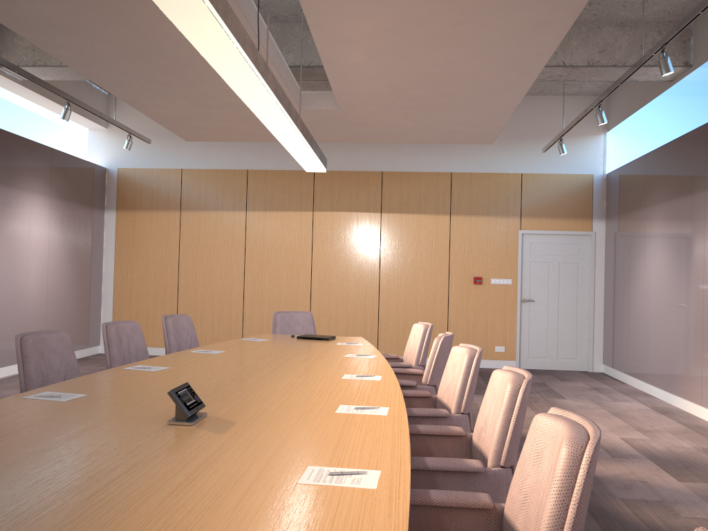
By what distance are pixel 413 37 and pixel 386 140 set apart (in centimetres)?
331

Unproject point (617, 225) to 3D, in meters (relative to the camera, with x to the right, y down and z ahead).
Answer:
(3.82, -0.59, 8.88)

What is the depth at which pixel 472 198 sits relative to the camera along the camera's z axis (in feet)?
31.4

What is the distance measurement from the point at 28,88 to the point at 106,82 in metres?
3.05

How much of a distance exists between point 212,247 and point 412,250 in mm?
3213

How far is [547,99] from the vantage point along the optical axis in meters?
9.54

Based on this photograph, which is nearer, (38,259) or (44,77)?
(44,77)

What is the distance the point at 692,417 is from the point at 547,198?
13.6 feet

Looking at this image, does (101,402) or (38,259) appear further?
(38,259)

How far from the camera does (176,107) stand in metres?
6.47

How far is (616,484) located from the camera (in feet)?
13.6

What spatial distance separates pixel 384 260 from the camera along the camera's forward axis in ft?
31.7

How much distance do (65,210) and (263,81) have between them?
21.8ft

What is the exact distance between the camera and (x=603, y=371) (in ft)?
30.8

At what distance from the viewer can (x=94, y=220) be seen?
9726 millimetres

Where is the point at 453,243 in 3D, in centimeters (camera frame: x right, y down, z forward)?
(155, -34, 960)

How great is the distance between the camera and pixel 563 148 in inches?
299

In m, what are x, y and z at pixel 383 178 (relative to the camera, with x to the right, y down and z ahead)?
(0.47, -1.38, 9.70)

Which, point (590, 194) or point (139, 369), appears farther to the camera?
point (590, 194)

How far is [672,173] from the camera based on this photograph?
280 inches

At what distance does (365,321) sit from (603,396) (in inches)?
146

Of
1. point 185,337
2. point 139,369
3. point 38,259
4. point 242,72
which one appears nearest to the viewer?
point 242,72

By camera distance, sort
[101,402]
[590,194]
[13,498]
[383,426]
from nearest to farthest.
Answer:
[13,498], [383,426], [101,402], [590,194]
